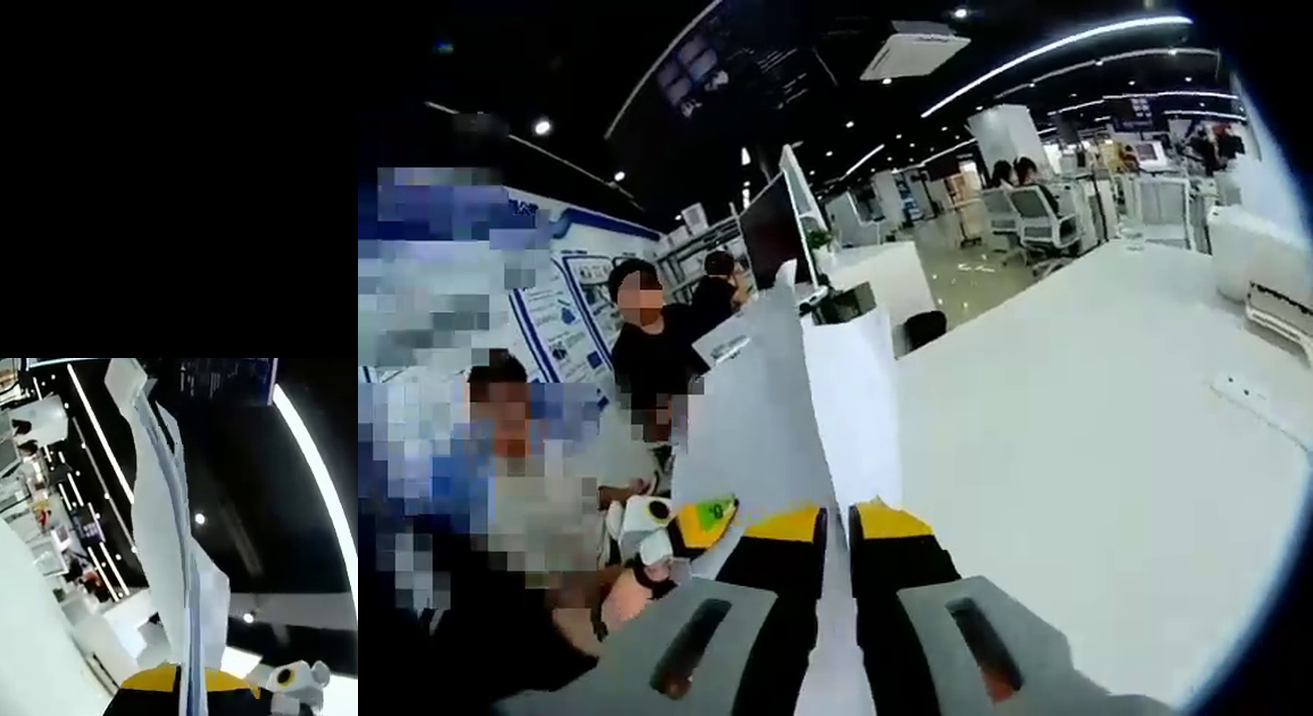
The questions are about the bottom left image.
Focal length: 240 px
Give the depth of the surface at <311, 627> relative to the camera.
100 inches
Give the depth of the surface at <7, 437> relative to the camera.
90 inches
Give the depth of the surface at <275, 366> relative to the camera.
22 inches
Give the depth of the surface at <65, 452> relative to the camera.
243 inches
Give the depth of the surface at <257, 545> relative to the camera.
112 inches
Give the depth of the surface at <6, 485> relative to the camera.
86 inches
